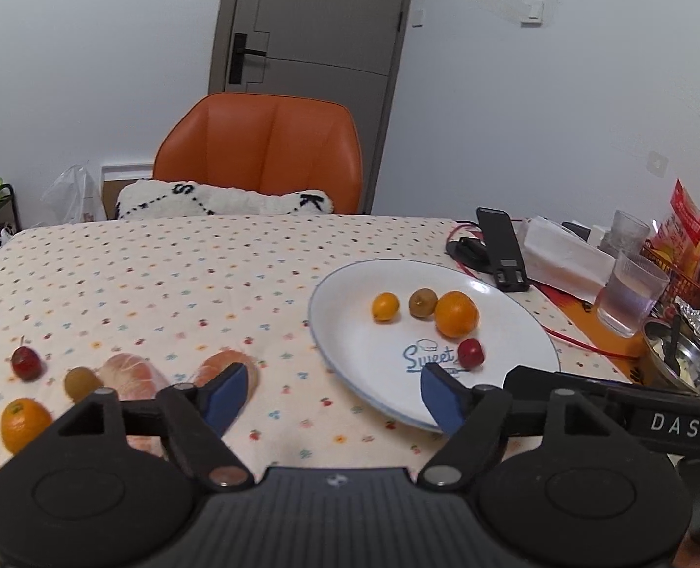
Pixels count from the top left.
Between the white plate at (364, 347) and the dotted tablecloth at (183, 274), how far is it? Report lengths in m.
0.197 m
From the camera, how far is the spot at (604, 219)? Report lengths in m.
0.769 m
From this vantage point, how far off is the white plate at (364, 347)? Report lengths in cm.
28.7 cm
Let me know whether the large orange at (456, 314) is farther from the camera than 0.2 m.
yes
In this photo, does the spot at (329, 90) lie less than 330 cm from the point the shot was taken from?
yes
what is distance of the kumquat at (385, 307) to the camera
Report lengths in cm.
31.2 cm
